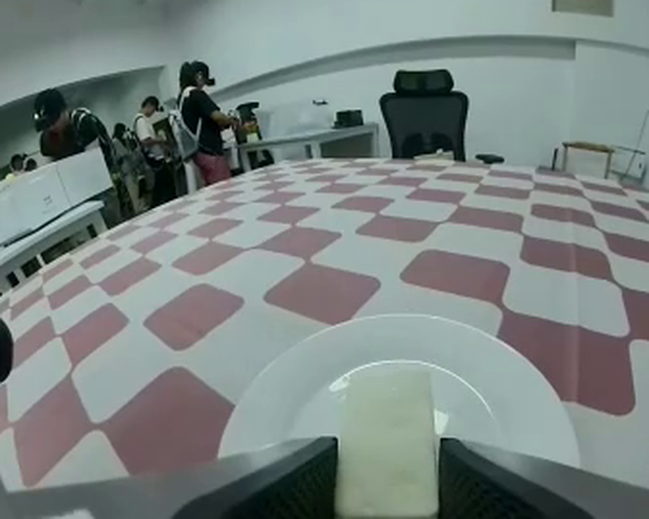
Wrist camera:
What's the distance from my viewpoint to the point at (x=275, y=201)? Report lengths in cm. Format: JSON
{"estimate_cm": 51.7}
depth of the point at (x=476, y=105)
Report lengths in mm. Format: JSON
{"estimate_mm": 2183}
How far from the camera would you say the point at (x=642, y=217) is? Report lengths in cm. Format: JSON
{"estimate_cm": 26.1}
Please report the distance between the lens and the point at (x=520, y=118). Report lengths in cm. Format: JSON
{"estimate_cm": 199.0}
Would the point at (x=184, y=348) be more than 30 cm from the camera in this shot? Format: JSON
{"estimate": false}
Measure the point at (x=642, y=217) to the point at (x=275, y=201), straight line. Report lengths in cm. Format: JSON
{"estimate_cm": 57.7}
